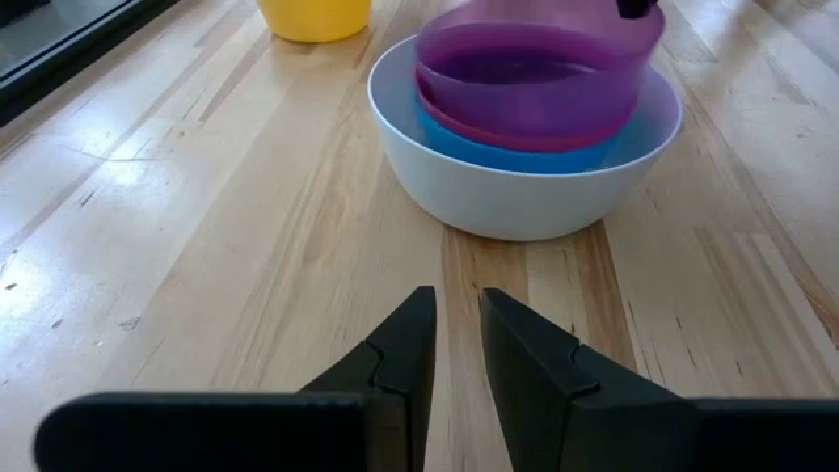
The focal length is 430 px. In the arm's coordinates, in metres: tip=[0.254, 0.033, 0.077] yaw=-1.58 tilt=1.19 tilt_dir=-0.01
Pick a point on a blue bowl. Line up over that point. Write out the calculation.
Blue bowl: at (586, 159)
Spot straight below the gripper: (450, 438)
Error right in the picture ≈ 0.068 m
Error up in the picture ≈ 0.109 m
Picture right, in the arm's axes = (cos(yaw), sin(yaw)) = (cos(-1.58), sin(-1.58)) = (-0.009, -1.000)
Picture up, in the arm's axes = (-sin(yaw), cos(yaw)) = (1.000, -0.009)
Move = error right * picture right + error up * picture up = 0.068 * (-0.009, -1.000) + 0.109 * (1.000, -0.009) = (0.108, -0.069) m
New position = tip + move = (0.254, 0.033) + (0.108, -0.069) = (0.362, -0.036) m
Length of the move = sqrt(0.108^2 + (-0.069)^2) = 0.128 m
Lined up before the move (within 0.02 m)? 0.128 >= 0.02, so no
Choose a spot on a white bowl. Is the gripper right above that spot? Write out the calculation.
White bowl: at (496, 203)
Spot straight below the gripper: (450, 438)
Error right in the picture ≈ 0.022 m
Error up in the picture ≈ 0.084 m
Picture right, in the arm's axes = (cos(yaw), sin(yaw)) = (cos(-1.58), sin(-1.58)) = (-0.009, -1.000)
Picture up, in the arm's axes = (-sin(yaw), cos(yaw)) = (1.000, -0.009)
Move = error right * picture right + error up * picture up = 0.022 * (-0.009, -1.000) + 0.084 * (1.000, -0.009) = (0.084, -0.023) m
New position = tip + move = (0.254, 0.033) + (0.084, -0.023) = (0.338, 0.010) m
Length of the move = sqrt(0.084^2 + (-0.023)^2) = 0.087 m
Lined up (within 0.02 m)? 0.087 >= 0.02, so no
